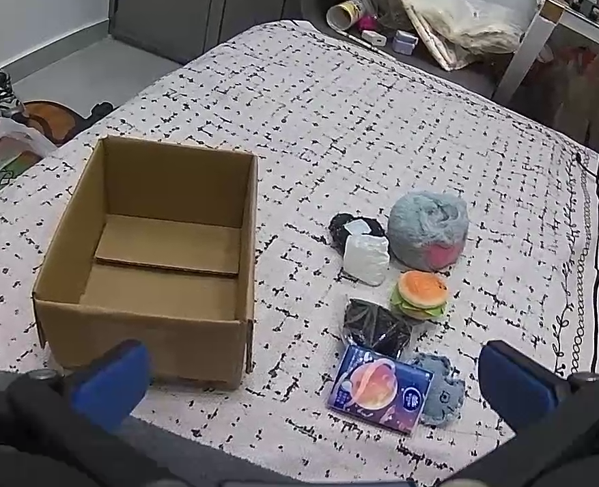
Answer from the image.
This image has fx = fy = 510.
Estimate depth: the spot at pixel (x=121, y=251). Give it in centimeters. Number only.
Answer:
47.0
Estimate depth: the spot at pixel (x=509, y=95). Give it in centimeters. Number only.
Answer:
102.4
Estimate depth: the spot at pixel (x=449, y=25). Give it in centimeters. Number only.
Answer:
99.5
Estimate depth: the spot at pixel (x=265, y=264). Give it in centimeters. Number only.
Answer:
50.2
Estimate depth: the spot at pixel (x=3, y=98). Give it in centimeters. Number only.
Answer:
120.3
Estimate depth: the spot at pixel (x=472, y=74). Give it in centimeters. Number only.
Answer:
103.9
